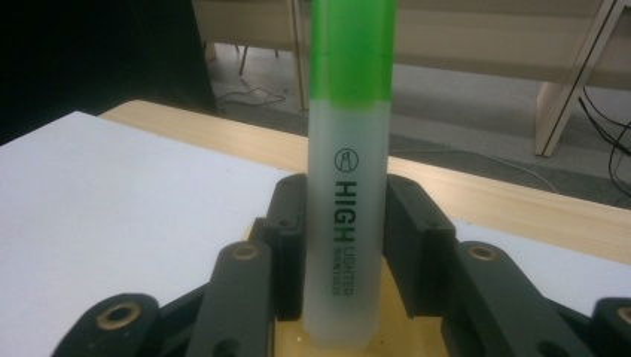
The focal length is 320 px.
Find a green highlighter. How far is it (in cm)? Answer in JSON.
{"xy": [353, 23], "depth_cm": 8.1}
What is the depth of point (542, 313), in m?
0.053
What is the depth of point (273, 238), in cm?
7.3
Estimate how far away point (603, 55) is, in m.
1.154
